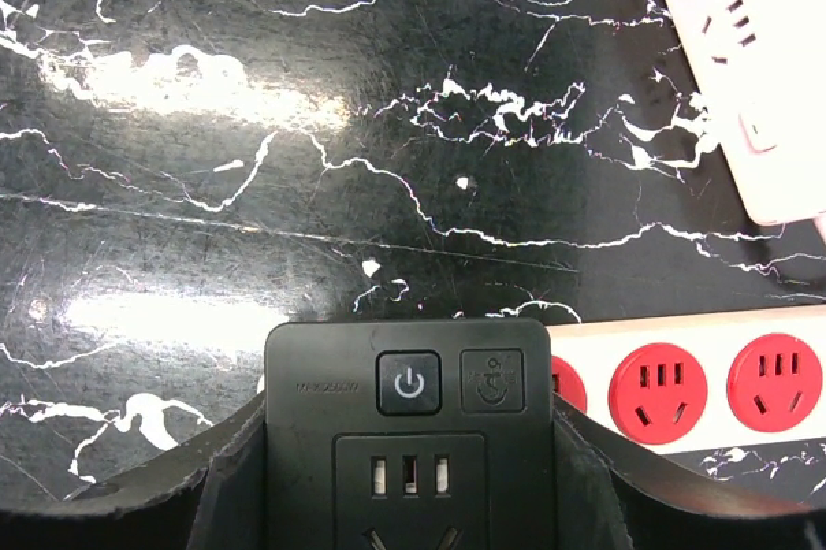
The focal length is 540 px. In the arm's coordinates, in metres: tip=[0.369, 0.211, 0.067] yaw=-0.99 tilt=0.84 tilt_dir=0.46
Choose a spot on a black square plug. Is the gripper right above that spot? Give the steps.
Black square plug: at (410, 463)
Where the gripper would land: (409, 392)
Offset right in the picture ≈ -0.005 m
Offset up in the picture ≈ -0.006 m
Picture right, in the arm's axes = (cos(yaw), sin(yaw)) = (cos(-0.99), sin(-0.99)) = (0.549, -0.836)
Picture up, in the arm's axes = (-sin(yaw), cos(yaw)) = (0.836, 0.549)
Move = offset right × picture right + offset up × picture up = -0.005 × (0.549, -0.836) + (-0.006) × (0.836, 0.549) = (-0.008, 0.001) m
Goal = tip + move = (0.369, 0.211) + (-0.008, 0.001) = (0.361, 0.212) m
Distance to move = √((-0.008)² + 0.001²) = 0.008 m
Lined up (within 0.02 m)? 0.008 < 0.02, so yes
